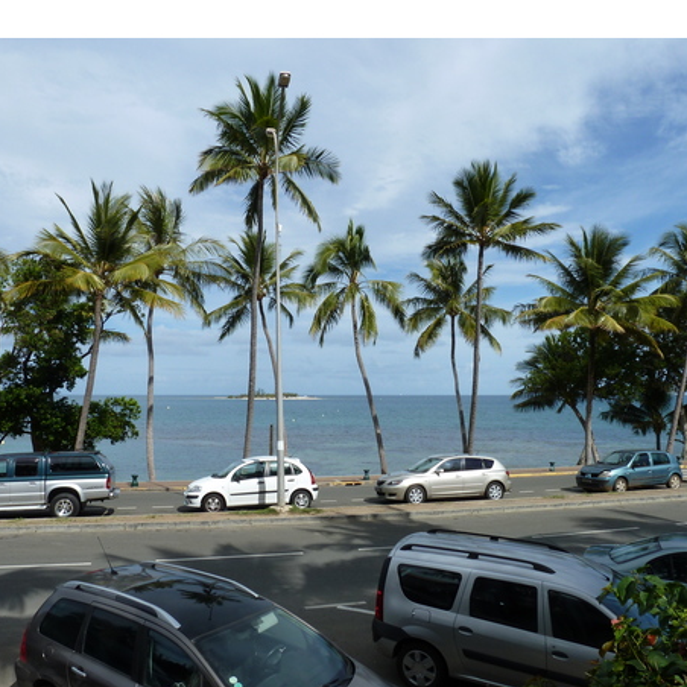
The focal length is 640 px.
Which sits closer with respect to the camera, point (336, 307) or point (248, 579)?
point (248, 579)

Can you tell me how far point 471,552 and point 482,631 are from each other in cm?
82

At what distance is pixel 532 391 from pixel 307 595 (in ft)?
111

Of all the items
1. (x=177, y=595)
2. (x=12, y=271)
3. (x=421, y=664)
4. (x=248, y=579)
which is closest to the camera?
(x=177, y=595)

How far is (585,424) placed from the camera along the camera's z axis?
3515cm

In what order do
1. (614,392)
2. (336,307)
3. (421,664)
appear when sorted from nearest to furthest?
(421,664) → (336,307) → (614,392)

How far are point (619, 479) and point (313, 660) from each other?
65.9 feet

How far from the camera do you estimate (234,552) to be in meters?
12.4

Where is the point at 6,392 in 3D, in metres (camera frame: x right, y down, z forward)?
(-13.40, 1.96, 24.73)

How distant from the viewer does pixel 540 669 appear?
233 inches

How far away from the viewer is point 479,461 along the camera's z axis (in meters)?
20.2

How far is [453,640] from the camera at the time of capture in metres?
6.34

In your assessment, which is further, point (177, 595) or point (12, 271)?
point (12, 271)

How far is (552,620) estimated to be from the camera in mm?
6030

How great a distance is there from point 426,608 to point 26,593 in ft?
21.1

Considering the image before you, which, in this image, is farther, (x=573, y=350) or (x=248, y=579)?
(x=573, y=350)

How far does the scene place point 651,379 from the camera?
4108 centimetres

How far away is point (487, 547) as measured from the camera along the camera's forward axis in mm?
7034

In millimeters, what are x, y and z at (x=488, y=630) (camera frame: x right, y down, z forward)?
(1444, 2851, 6242)

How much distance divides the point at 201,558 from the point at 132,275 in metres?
14.2

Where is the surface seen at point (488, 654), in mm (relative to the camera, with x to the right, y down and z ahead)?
(1431, 3066, 6175)

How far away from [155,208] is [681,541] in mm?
26609

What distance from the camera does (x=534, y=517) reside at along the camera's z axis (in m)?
16.6
